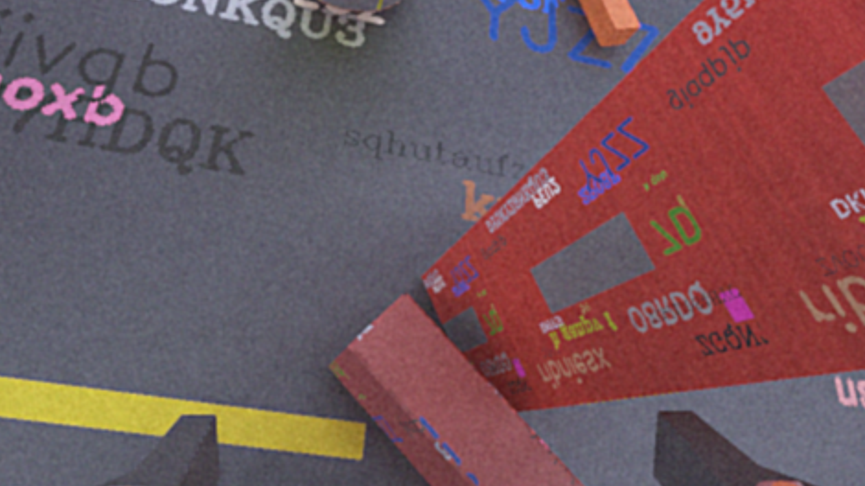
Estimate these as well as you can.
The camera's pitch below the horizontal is 65°.
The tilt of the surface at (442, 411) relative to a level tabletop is 0°.
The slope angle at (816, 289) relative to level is 90°.
